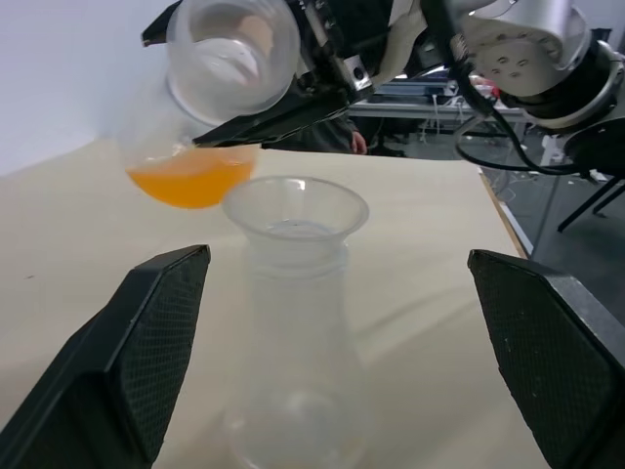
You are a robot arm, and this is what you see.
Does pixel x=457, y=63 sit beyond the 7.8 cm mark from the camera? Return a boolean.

true

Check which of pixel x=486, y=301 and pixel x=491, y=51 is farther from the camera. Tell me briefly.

That would be pixel x=491, y=51.

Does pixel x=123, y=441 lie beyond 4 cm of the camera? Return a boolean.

true

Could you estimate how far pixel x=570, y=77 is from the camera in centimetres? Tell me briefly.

It's about 24.9 cm away.

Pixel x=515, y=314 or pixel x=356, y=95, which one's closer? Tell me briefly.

The nearer one is pixel x=515, y=314.

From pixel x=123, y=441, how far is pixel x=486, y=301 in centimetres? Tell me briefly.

My estimate is 8.2 cm.

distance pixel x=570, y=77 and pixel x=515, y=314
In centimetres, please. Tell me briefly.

Roughly 24.4 cm in a straight line.

